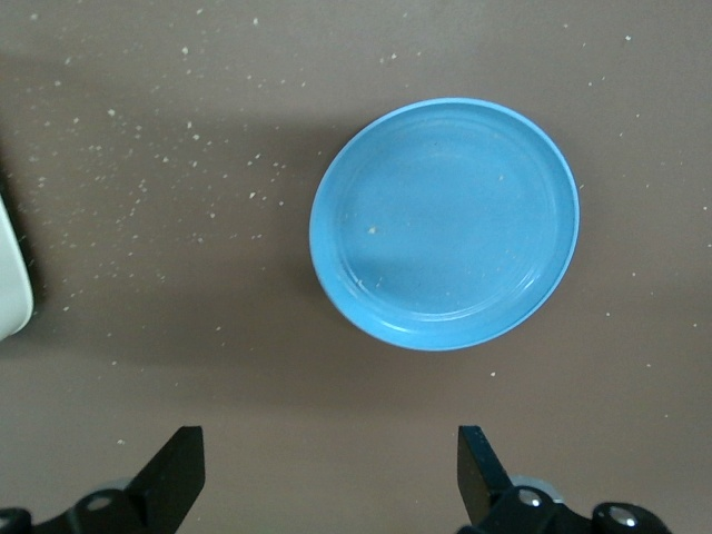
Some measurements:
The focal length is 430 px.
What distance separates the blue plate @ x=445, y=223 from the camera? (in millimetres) approximately 334 millimetres
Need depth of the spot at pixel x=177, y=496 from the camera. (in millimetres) approximately 128 millimetres
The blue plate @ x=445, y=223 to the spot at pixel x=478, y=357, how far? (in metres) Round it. approximately 0.14 metres
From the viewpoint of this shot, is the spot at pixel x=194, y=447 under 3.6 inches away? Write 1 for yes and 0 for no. 0
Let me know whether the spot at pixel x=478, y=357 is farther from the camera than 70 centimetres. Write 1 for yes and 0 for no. 0
